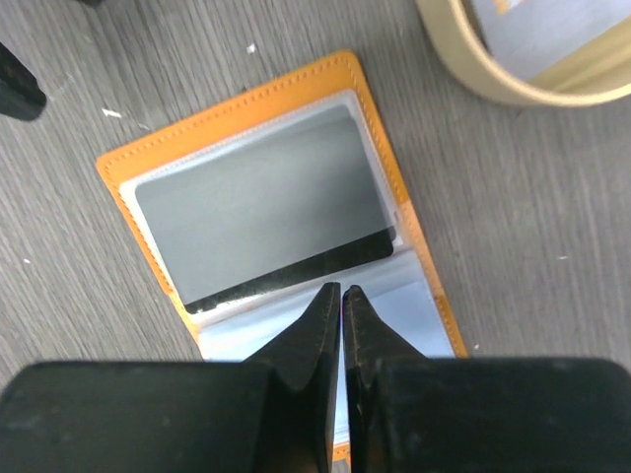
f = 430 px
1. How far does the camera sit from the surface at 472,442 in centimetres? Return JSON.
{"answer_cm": 2.9}
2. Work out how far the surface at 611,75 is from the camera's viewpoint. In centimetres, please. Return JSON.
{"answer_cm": 13.0}
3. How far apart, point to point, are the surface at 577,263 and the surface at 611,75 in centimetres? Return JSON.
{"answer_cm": 7.3}
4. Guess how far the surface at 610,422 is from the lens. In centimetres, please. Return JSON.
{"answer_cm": 2.9}
